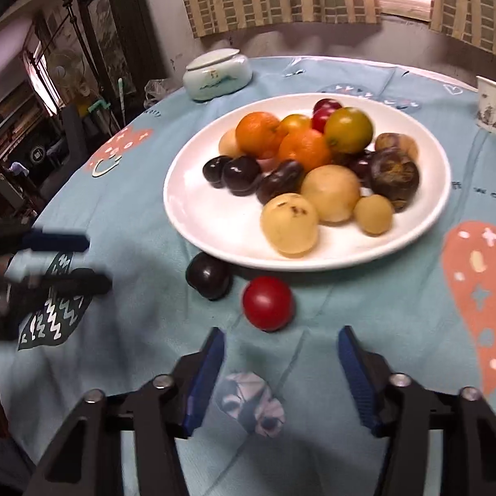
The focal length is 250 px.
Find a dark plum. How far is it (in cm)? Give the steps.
Pixel: (208, 276)
Edge pixels: (187, 266), (231, 288)
Size in the image = sqrt((231 - 187)^2 + (288 - 266)^2) = 49 px
Real size: about 3.4 cm
Depth = focal length * real size / size in the image = 250 * 3.4 / 49 = 17.3 cm
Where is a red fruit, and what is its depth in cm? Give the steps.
Pixel: (267, 303)
Edge pixels: (268, 276), (268, 332)
Size in the image = 332 - 276 = 56 px
Real size: about 3.3 cm
Depth = focal length * real size / size in the image = 250 * 3.3 / 56 = 14.7 cm
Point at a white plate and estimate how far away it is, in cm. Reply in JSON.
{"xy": [212, 222], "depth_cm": 19.8}
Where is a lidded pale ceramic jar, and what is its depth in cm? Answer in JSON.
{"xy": [218, 74], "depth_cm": 33.6}
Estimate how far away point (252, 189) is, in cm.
21.3
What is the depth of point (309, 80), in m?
0.363
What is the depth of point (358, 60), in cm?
42.2
